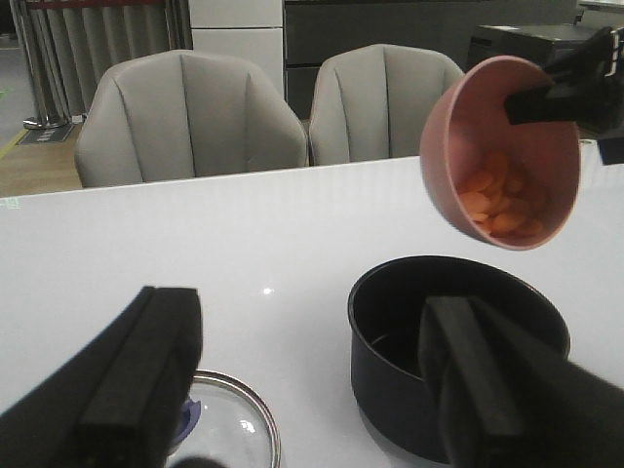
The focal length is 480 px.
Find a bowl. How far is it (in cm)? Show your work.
Pixel: (466, 131)
Endpoints: (430, 197), (569, 121)
Apparent size = √((569 - 430)² + (197 - 121)²) = 158 px
True size ≈ 11.7 cm
Depth = focal length × true size / apparent size = 480 × 11.7 / 158 = 35.5 cm
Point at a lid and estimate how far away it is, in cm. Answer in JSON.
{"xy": [226, 426], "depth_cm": 40.6}
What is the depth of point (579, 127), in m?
0.343
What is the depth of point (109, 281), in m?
0.599
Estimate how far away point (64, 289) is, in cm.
58.6
